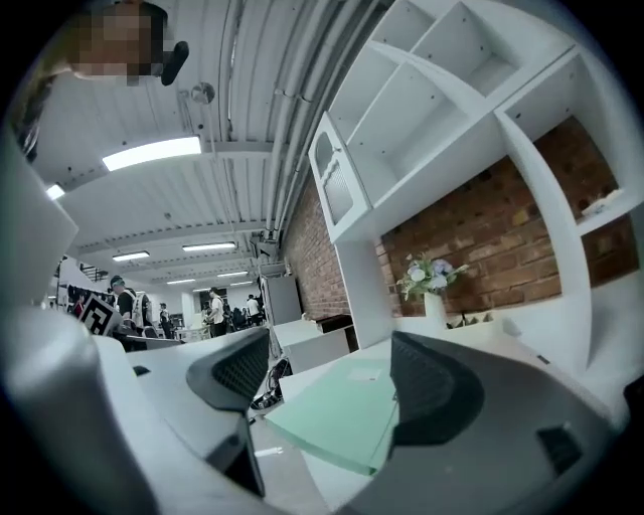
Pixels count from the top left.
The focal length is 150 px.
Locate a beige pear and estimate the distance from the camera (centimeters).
This photo doesn't show any beige pear.
